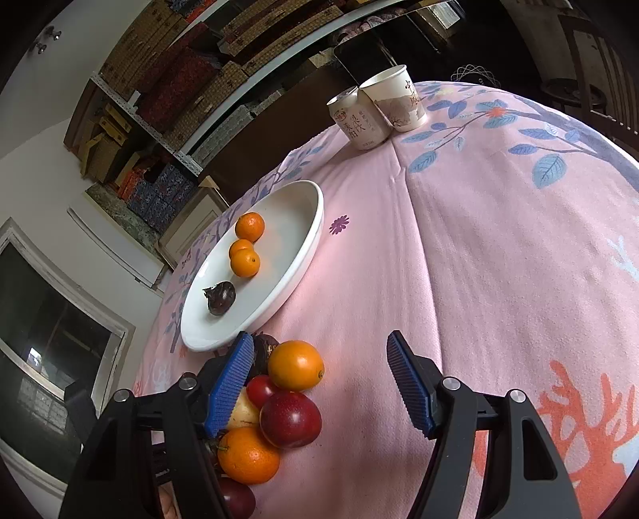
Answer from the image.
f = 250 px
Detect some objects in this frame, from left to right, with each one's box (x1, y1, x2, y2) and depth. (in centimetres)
1. white oval plate: [181, 180, 324, 351], 32.7 cm
2. dark brown water chestnut: [204, 281, 236, 316], 27.7 cm
3. orange fruit: [217, 427, 280, 485], 12.0 cm
4. pale yellow fruit: [226, 387, 259, 430], 15.6 cm
5. orange fruit: [229, 239, 253, 258], 31.0 cm
6. orange fruit: [230, 248, 260, 277], 28.3 cm
7. orange fruit: [235, 212, 265, 243], 33.9 cm
8. red cherry tomato: [246, 375, 280, 410], 15.5 cm
9. orange fruit: [268, 341, 324, 391], 14.6 cm
10. paper cup: [327, 87, 392, 150], 27.8 cm
11. paper cup: [360, 65, 428, 132], 23.5 cm

